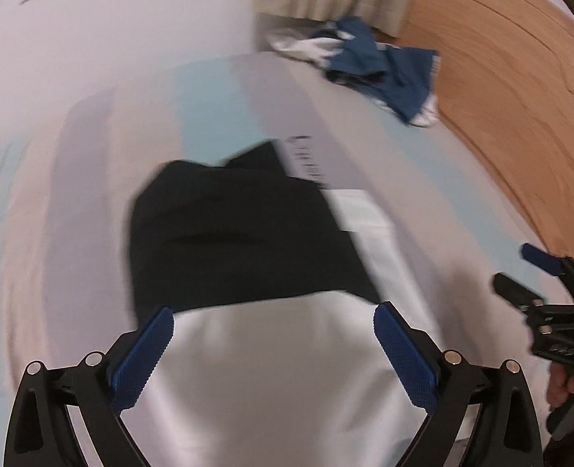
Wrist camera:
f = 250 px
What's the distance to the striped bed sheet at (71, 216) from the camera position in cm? 29.1
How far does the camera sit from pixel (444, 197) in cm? 43.5
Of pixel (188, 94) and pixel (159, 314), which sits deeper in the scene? pixel (188, 94)
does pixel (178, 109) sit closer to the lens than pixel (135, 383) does No
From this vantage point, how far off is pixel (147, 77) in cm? 46.9
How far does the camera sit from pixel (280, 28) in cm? 57.5
